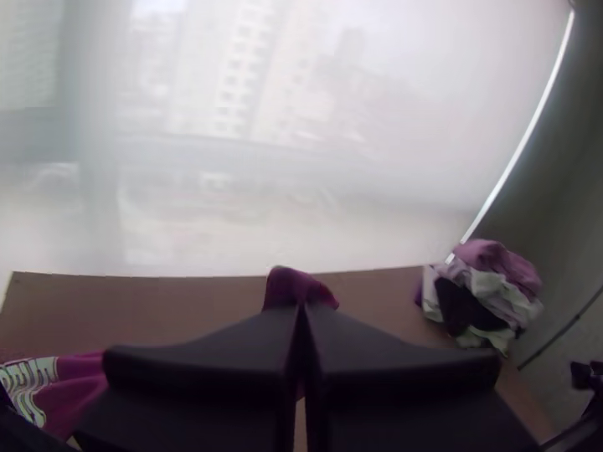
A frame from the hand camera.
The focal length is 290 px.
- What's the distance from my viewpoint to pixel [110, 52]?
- That's 33.8 cm.
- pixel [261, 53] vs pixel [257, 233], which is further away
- My answer is pixel [257, 233].
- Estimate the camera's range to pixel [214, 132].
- Looks like 51.2 cm.
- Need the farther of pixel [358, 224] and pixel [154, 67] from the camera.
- Pixel [358, 224] is further.
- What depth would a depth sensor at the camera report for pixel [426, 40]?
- 51.0 cm, roughly.
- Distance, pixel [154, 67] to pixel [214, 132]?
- Roughly 17.4 cm.
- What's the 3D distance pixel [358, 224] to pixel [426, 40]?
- 52.9 cm
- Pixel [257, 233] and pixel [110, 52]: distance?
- It's about 52.6 cm.
